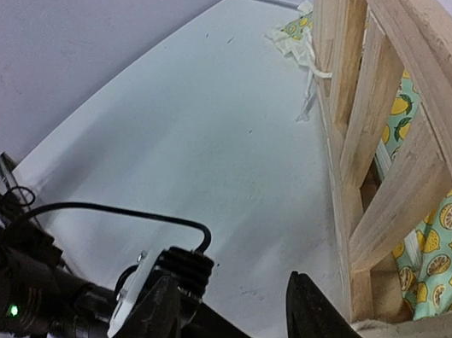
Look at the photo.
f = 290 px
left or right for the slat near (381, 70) The slat near (381, 70)? right.
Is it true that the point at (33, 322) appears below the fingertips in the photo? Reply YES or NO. YES.
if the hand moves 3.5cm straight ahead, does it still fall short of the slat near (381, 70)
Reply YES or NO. YES
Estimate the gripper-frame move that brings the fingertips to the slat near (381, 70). Move the gripper 7.8cm to the right, 6.1cm up and 7.8cm forward.
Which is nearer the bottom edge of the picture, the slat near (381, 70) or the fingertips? The fingertips are nearer the bottom of the picture than the slat near (381, 70).
